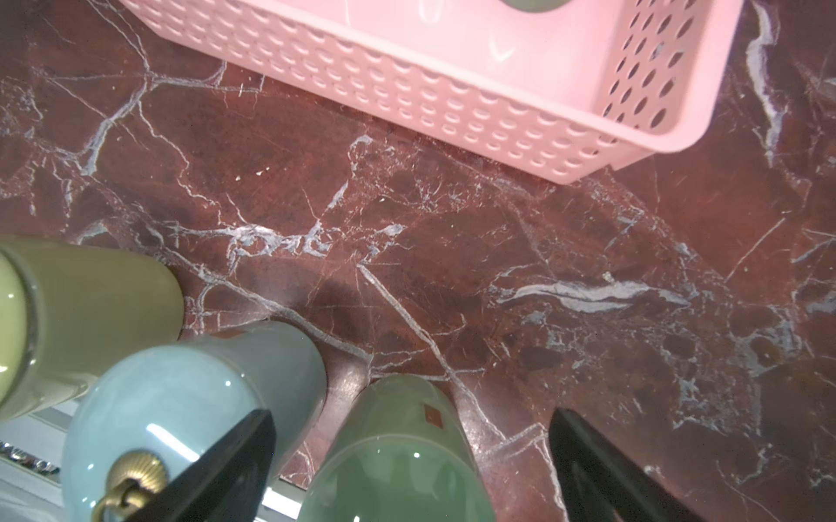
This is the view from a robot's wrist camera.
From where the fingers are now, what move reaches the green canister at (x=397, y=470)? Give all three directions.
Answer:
Relative to the jaws and in their own frame, the green canister at (x=397, y=470) is 6 mm to the left, 29 mm down and 3 mm forward.
